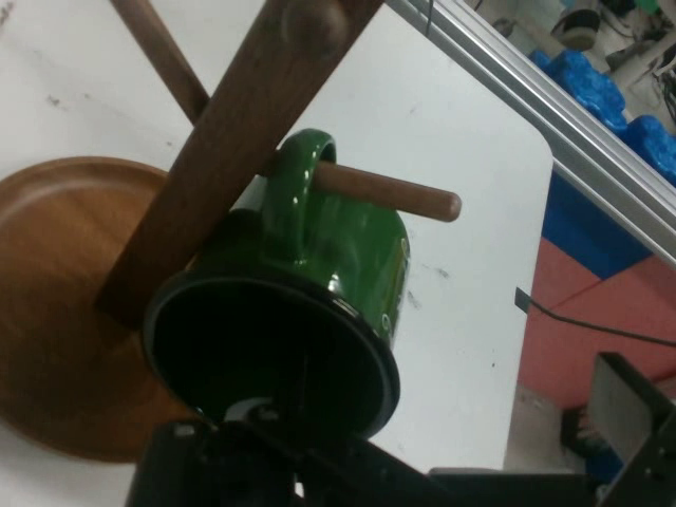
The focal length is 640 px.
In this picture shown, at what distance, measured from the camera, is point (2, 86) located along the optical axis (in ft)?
1.094

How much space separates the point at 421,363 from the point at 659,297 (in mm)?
783

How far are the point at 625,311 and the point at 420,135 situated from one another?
2.384 ft

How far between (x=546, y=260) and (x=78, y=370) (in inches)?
35.10

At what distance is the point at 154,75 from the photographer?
0.396 metres

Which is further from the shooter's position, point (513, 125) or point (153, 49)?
point (513, 125)

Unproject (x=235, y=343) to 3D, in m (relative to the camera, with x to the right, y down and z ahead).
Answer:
(-0.041, 0.036, 0.254)

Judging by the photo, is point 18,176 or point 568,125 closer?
point 18,176

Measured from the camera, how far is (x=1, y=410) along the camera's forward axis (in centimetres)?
25.4

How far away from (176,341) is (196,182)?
2.59 inches

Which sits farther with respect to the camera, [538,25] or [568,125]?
[538,25]

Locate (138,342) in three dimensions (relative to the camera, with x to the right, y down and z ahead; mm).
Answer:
(-93, 42, 298)

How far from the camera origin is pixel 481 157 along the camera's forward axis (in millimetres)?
548

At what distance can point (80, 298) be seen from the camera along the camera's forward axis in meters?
0.294

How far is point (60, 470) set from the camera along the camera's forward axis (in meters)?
0.266

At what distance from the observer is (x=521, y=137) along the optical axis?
1.963 ft

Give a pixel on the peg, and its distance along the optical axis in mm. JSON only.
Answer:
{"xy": [392, 198], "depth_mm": 198}

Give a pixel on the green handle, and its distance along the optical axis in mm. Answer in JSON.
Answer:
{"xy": [298, 180], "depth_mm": 197}

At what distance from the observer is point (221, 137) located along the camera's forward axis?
0.193 meters
